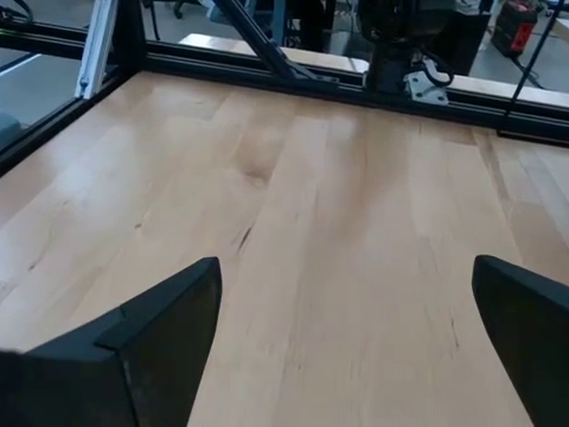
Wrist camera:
Checking: how far is pixel 372,365 from pixel 392,307?
[a] 49 mm
[b] 98 mm
[c] 194 mm
[d] 386 mm
-> [a]
Relative to the camera, is pixel 237,364 farther off than pixel 365,204?
[a] No
[b] Yes
-> [a]
How far into the scene is pixel 515,45, counting from the camera?
[a] 10700 mm
[b] 5934 mm
[c] 19294 mm
[d] 3291 mm
-> [d]
What's the depth of pixel 392,307 in this frame?
[a] 274 mm
[b] 151 mm
[c] 495 mm
[d] 896 mm
-> [a]
